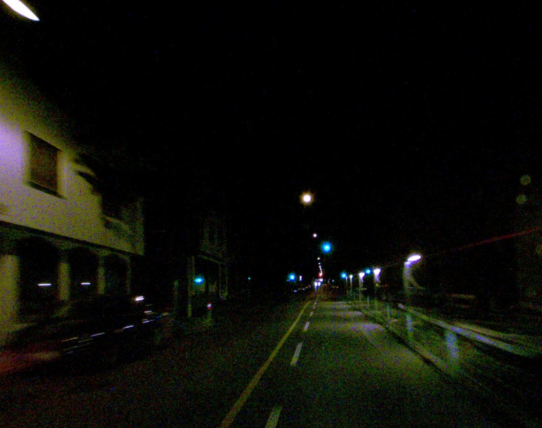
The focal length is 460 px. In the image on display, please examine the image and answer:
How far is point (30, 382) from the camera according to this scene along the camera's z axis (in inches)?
309

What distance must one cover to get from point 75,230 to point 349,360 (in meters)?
10.3

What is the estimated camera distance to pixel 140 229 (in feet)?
66.3

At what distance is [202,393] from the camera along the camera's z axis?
6.36 meters

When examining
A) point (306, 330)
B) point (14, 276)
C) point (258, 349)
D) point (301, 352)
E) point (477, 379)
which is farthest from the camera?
point (306, 330)

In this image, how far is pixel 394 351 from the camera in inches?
373

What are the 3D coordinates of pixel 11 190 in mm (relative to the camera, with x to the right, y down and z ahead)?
(-6464, -485, 12314)

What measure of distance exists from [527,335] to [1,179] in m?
12.4

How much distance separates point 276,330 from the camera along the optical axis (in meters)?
14.7

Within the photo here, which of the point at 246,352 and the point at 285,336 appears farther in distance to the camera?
the point at 285,336

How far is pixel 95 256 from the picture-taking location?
17.2 m

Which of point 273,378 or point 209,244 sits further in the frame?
point 209,244

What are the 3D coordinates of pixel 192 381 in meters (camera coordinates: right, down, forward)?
(-1.27, 2.70, 7.27)

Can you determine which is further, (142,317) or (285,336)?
(285,336)

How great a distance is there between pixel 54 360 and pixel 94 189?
7743 millimetres

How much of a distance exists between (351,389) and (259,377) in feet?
5.72

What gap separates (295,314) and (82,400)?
53.6 ft

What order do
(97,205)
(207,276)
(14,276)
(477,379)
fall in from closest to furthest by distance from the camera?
(477,379), (14,276), (97,205), (207,276)

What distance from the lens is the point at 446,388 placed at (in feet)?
19.9

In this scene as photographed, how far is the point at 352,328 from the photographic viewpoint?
1454cm

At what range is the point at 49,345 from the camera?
27.5 feet

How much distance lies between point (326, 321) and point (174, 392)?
11.8 m

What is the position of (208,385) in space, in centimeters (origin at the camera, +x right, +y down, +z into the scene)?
(-95, 262, 685)
